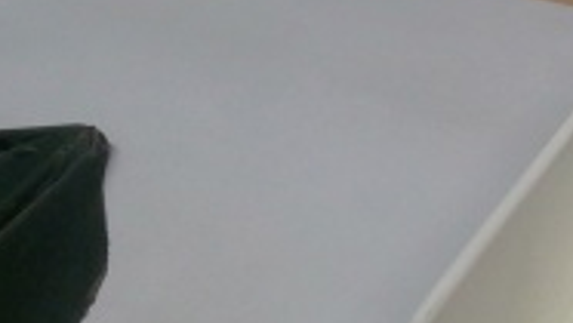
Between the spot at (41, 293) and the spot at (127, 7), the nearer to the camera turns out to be the spot at (41, 293).
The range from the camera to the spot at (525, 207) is 138mm.
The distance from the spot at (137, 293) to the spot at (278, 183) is 78mm.
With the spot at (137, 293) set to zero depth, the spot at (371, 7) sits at 180mm.
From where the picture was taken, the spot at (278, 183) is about 296mm away.
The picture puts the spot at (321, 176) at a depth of 296mm.
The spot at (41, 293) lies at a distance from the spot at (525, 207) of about 98mm.
